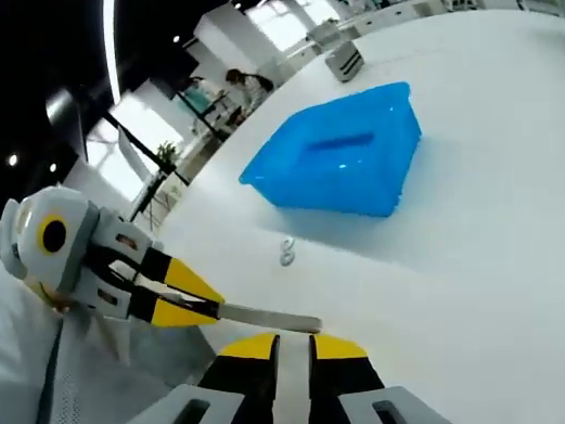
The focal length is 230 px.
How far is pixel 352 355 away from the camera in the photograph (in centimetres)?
7.5

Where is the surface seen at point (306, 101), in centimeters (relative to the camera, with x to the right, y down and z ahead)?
(5.3, -25.9, 48.9)

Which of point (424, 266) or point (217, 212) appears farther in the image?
point (217, 212)

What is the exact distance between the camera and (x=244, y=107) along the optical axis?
7.192ft

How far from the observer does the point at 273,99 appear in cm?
79.0

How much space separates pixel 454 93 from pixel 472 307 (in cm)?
23.5

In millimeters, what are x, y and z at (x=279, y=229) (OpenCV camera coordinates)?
(-3, 18, 236)

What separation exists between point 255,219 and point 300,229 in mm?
86

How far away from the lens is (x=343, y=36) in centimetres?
210.0

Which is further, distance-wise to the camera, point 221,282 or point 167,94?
point 167,94

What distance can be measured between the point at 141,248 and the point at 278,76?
2624mm

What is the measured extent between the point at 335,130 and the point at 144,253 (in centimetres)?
23.4

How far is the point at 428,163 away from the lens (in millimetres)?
157

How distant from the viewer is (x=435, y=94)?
0.203 m

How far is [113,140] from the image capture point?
127.04 inches

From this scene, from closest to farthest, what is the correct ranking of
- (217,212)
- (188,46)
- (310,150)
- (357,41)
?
(310,150)
(217,212)
(357,41)
(188,46)

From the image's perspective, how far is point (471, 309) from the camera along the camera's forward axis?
79 millimetres

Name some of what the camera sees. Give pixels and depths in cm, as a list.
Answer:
- washers [286,253]: 20.2 cm
- container [337,157]: 24.5 cm
- tweezers [268,320]: 12.6 cm
